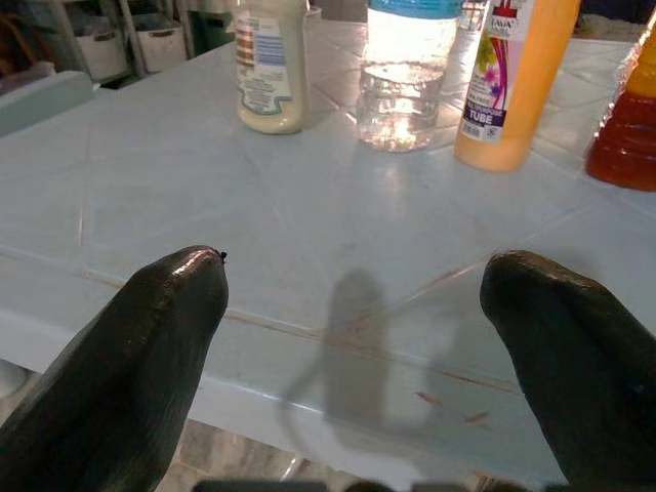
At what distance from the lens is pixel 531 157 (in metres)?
0.34

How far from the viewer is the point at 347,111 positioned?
0.40 meters

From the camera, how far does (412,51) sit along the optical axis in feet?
0.94

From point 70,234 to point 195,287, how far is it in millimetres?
193

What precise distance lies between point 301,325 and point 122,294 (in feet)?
0.40

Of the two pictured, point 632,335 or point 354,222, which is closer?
point 632,335

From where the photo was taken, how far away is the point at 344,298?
202 mm

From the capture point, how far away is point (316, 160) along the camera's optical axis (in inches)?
12.47

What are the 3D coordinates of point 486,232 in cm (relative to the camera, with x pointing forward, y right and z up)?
(25.1, 9.2, 0.7)

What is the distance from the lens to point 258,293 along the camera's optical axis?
0.20 meters

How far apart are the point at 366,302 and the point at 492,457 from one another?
8.3 cm

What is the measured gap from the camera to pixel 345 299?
202 millimetres

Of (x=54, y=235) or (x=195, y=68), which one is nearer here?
(x=54, y=235)

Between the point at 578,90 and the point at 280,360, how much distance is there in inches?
19.30

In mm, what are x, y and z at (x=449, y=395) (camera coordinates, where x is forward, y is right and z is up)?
(163, 46, -59)

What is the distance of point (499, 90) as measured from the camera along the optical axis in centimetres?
27.9

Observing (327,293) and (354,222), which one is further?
(354,222)

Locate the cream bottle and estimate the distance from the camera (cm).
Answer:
[272, 63], 31.0 cm
